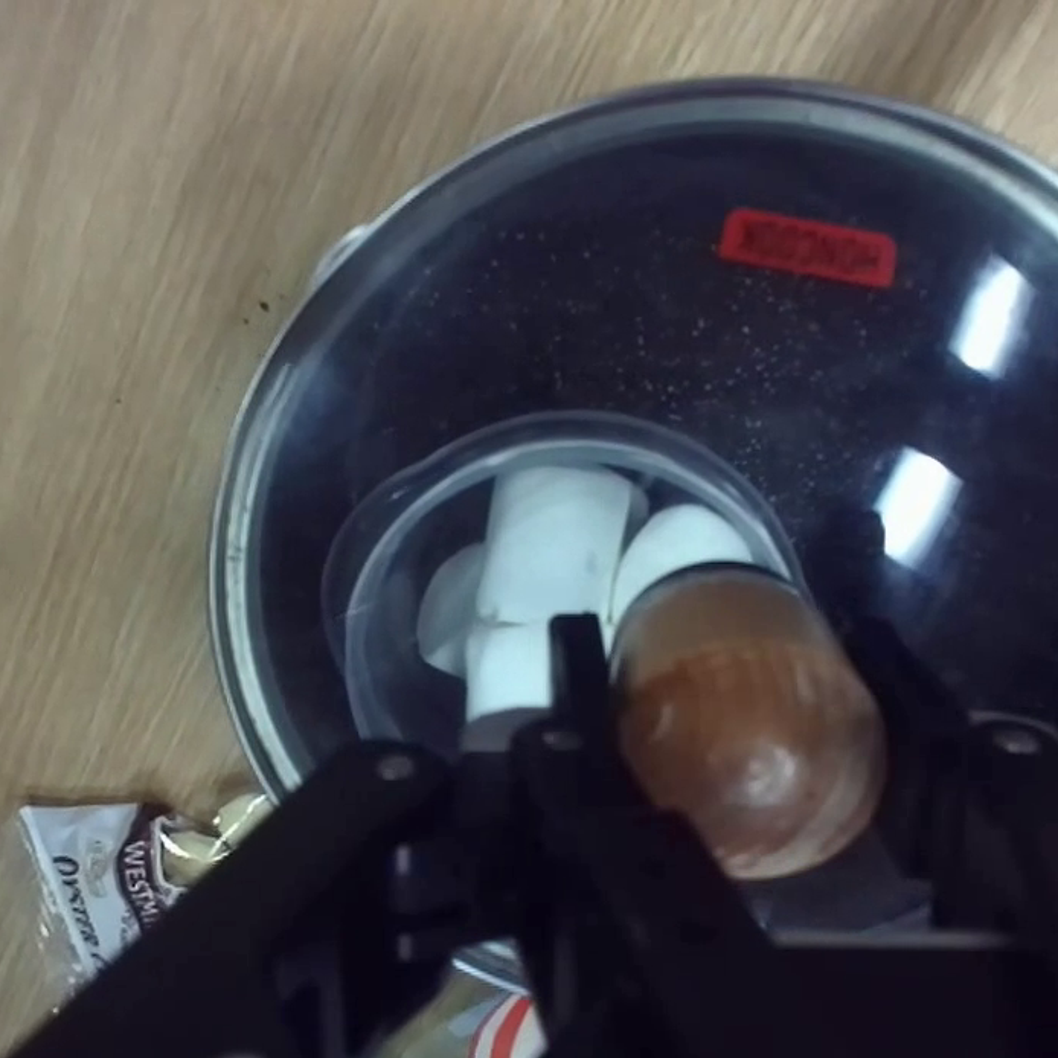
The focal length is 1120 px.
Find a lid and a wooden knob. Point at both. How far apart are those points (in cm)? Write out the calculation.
Lid: pixel (763, 264), depth ≈ 18.3 cm
Wooden knob: pixel (749, 721), depth ≈ 14.0 cm
Gap in the image plane ≈ 6.9 cm
Depth gap = 18.3 − 14.0 = 4.3 cm
Total distance = √(gap in the image plane² + depth gap²) = √(6.9² + 4.3²) = 8.1 cm
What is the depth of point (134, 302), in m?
0.266
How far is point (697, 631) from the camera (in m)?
0.150
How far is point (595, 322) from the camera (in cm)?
19.0
